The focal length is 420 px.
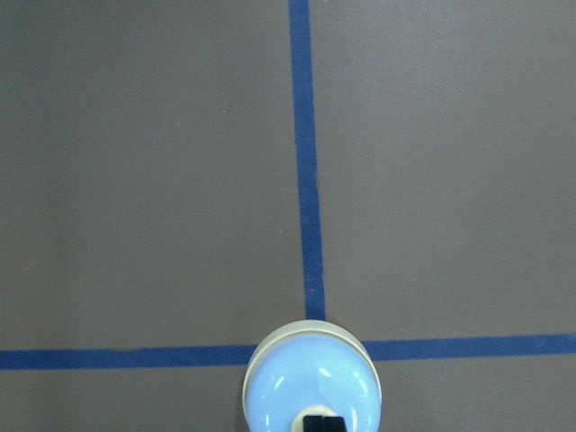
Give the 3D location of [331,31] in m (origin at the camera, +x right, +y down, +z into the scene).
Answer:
(0.021, -0.090, 0.205)

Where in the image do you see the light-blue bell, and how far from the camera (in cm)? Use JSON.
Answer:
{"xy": [310, 382], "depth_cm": 16.8}

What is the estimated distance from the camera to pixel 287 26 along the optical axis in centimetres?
20.5

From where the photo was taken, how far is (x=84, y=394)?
207 mm

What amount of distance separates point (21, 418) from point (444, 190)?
240 millimetres

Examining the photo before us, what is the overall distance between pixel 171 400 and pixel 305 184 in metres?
0.127

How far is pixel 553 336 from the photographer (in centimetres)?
20.3

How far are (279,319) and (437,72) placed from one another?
0.144 meters

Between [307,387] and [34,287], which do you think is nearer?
[307,387]

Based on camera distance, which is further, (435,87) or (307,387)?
(435,87)

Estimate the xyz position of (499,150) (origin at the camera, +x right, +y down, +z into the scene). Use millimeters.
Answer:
(103, -31, 203)

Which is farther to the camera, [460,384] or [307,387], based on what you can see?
[460,384]

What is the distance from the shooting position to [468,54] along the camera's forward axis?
0.203 meters

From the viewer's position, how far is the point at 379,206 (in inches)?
8.05

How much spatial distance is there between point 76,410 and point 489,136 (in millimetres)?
246

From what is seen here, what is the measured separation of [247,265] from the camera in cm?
20.6

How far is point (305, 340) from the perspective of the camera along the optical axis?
17.9 cm

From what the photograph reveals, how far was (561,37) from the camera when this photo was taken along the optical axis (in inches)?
7.97
